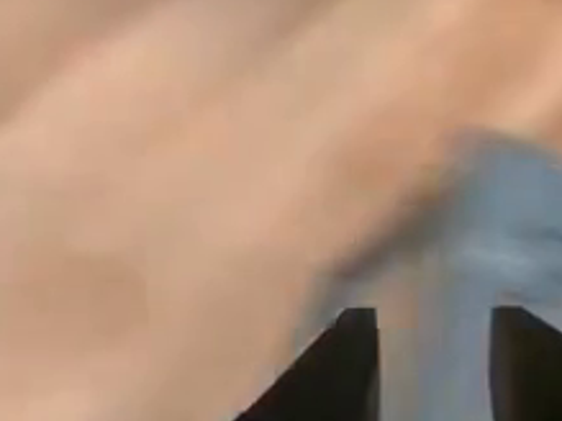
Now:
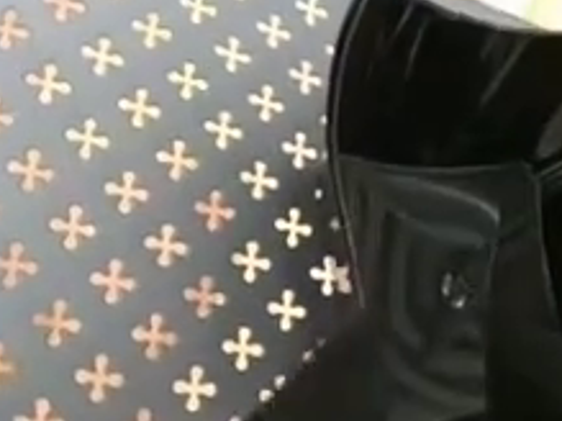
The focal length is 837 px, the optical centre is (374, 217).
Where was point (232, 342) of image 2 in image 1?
out of view
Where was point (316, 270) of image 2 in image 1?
out of view
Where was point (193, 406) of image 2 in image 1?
out of view
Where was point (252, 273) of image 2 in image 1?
out of view
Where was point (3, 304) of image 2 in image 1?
out of view
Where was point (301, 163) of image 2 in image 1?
out of view
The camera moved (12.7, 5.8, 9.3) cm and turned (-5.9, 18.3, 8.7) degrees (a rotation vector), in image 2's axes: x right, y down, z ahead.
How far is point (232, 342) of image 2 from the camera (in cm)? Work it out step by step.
Same point in image 1: out of view, so can't triangulate
Depth by eye ≈ 14.6 cm
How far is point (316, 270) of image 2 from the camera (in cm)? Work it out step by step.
Same point in image 1: out of view, so can't triangulate
Depth by eye ≈ 15.8 cm
